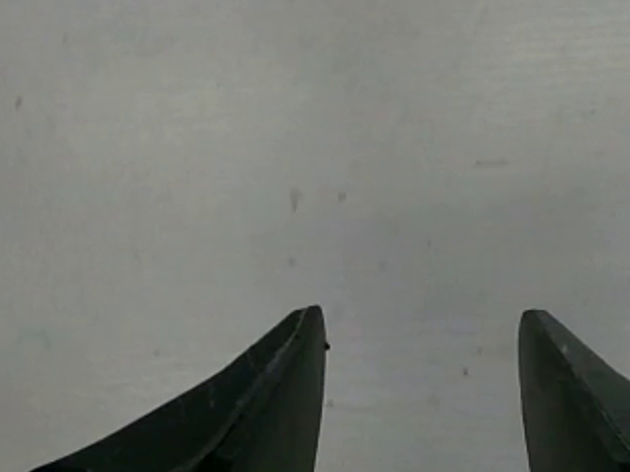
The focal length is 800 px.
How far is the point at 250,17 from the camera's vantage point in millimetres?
255

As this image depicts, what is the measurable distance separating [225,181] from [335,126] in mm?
40

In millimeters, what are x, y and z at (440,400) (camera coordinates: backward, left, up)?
(-252, -40, -52)

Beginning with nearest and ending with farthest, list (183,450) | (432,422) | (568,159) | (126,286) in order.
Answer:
(183,450), (568,159), (432,422), (126,286)

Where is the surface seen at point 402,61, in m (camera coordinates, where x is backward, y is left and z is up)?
(-0.243, -0.027, 0.053)

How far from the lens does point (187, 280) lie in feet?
0.890

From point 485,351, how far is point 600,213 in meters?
0.056

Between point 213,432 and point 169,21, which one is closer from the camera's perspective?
point 213,432

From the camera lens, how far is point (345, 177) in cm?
25.2

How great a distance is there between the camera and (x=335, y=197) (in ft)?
0.833

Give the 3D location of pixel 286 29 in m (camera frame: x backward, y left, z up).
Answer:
(-0.252, 0.008, 0.065)

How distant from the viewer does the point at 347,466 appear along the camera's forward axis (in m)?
0.263

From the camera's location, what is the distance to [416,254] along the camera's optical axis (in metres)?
0.249

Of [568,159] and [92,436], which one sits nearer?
[568,159]

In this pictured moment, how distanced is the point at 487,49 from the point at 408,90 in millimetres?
27

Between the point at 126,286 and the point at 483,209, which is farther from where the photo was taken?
the point at 126,286

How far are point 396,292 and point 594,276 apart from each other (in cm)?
6.2

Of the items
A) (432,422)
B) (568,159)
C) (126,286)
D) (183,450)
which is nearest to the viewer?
(183,450)

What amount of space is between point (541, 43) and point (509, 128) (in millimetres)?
27

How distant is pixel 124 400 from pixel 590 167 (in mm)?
173

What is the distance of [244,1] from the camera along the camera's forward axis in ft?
0.836

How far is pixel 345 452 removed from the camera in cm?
26.3

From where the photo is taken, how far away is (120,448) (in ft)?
0.284
